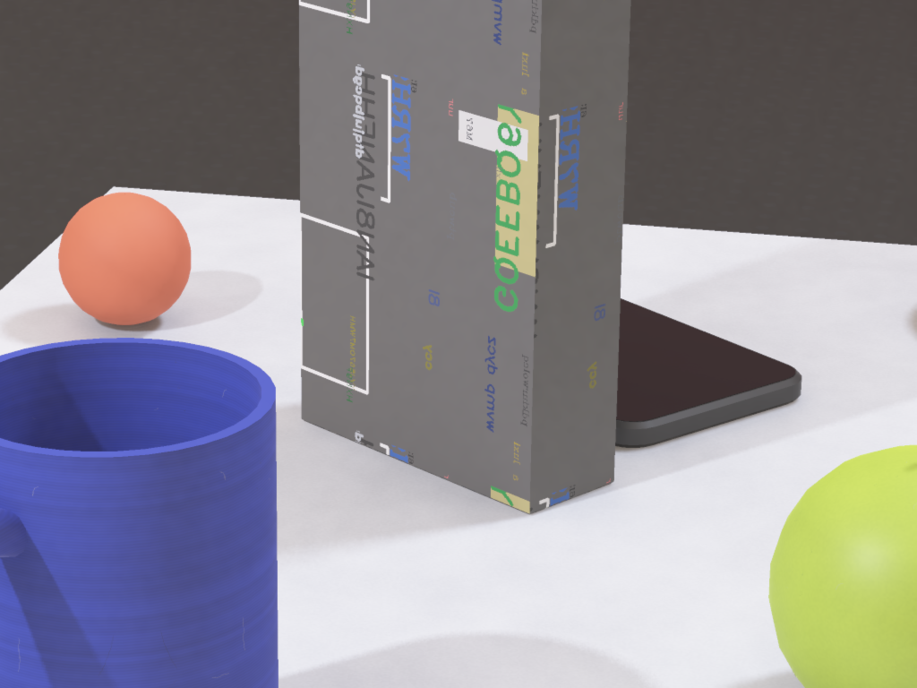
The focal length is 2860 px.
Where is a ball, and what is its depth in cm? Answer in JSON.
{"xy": [124, 258], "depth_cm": 90.0}
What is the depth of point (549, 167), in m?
0.753
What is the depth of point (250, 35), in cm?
388.7
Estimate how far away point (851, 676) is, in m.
0.640
